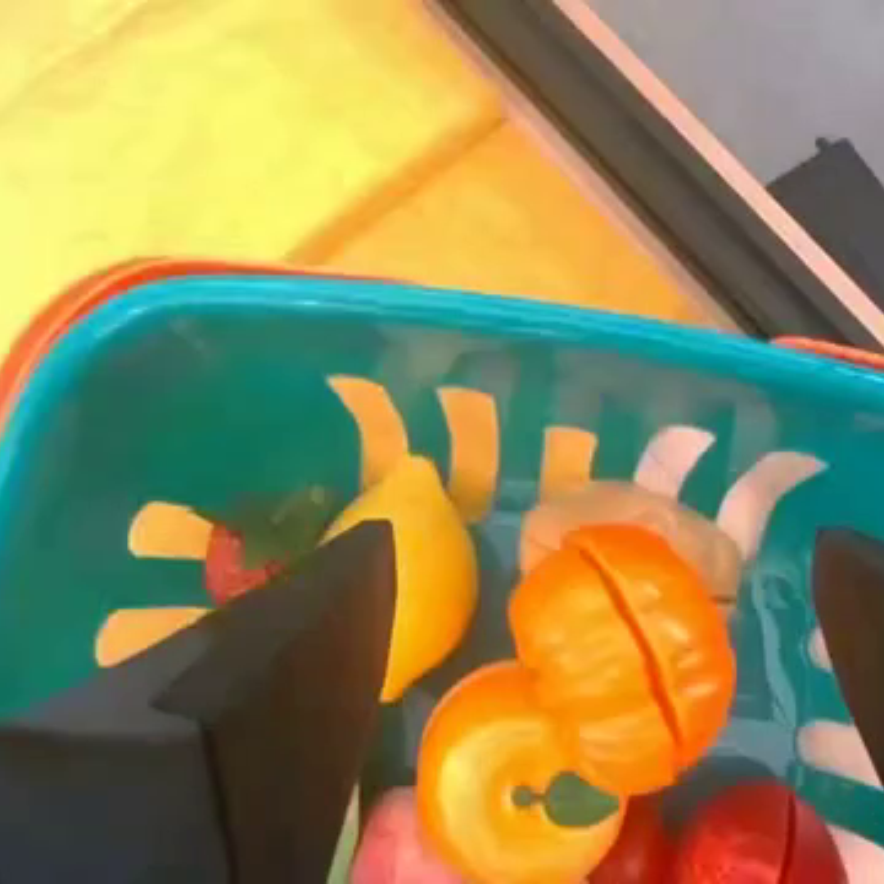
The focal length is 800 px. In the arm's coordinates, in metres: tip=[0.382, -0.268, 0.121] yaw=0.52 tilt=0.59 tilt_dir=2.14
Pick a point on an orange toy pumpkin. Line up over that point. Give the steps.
Orange toy pumpkin: pixel (615, 615)
Where the gripper would land: (598, 590)
Gap right in the image ≈ 0.003 m
Gap up in the image ≈ -0.004 m
Image right, in the arm's axes = (cos(yaw), sin(yaw)) = (cos(0.52), sin(0.52)) = (0.868, 0.497)
Image up, in the arm's axes = (-sin(yaw), cos(yaw)) = (-0.497, 0.868)
Move = gap right × image right + gap up × image up = 0.003 × (0.868, 0.497) + (-0.004) × (-0.497, 0.868) = (0.005, -0.002) m
New position = tip + move = (0.382, -0.268) + (0.005, -0.002) = (0.387, -0.270) m
Distance to move = √(0.005² + (-0.002)²) = 0.005 m
Lined up to begin with (within 0.02 m)? 0.005 < 0.02, so yes
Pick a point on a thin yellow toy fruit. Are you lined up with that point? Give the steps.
Thin yellow toy fruit: pixel (406, 499)
Where the gripper would land: (598, 590)
Gap right in the image ≈ -0.047 m
Gap up in the image ≈ 0.025 m
Image right, in the arm's axes = (cos(yaw), sin(yaw)) = (cos(0.52), sin(0.52)) = (0.868, 0.497)
Image up, in the arm's axes = (-sin(yaw), cos(yaw)) = (-0.497, 0.868)
Move = gap right × image right + gap up × image up = -0.047 × (0.868, 0.497) + 0.025 × (-0.497, 0.868) = (-0.053, -0.002) m
New position = tip + move = (0.382, -0.268) + (-0.053, -0.002) = (0.329, -0.270) m
Distance to move = √((-0.053)² + (-0.002)²) = 0.053 m
Lined up (within 0.02 m)? 0.053 ≥ 0.02, so no
